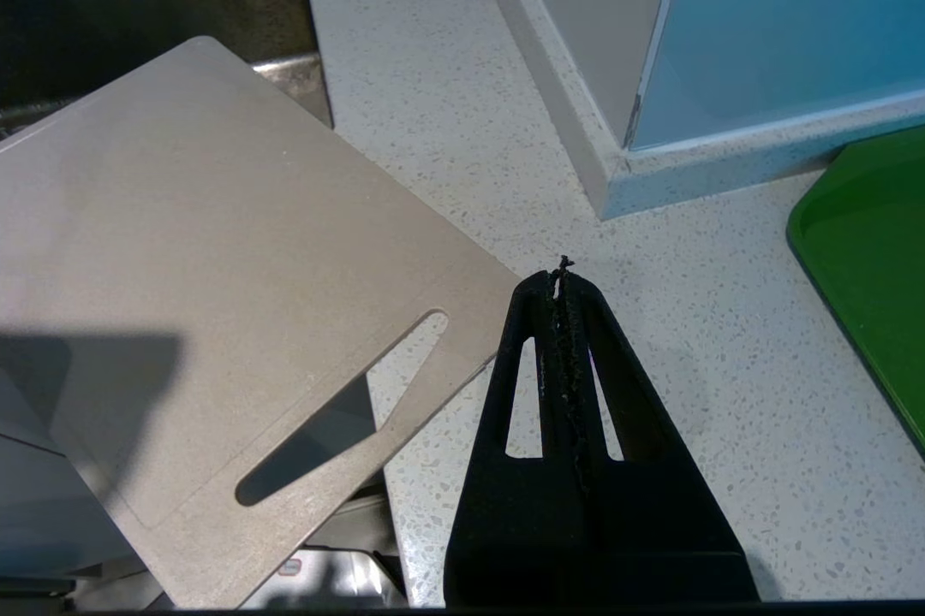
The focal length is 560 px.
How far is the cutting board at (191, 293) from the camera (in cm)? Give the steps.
Real size ≈ 24.8 cm
Opposite edges: (50, 431), (345, 144)
Apparent size = √((345 - 50)² + (431 - 144)²) = 412 px
Depth = focal length × real size / apparent size = 560 × 24.8 / 412 = 33.7 cm
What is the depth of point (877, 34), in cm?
30.7
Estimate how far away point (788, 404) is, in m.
0.31
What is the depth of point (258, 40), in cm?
71.3
